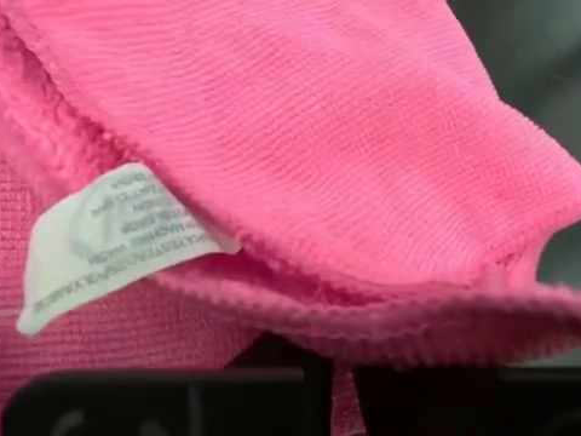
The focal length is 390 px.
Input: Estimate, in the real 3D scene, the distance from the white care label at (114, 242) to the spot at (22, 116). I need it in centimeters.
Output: roughly 4.3 cm
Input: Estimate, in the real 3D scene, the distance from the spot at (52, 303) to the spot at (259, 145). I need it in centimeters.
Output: roughly 6.7 cm
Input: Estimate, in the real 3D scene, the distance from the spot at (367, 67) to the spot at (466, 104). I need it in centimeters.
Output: roughly 3.9 cm
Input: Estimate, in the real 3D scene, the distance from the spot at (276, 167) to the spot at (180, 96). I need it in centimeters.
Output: roughly 3.4 cm
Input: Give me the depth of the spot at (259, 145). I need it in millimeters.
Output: It's about 119 mm away.
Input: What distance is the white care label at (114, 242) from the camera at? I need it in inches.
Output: The depth is 3.6 in.
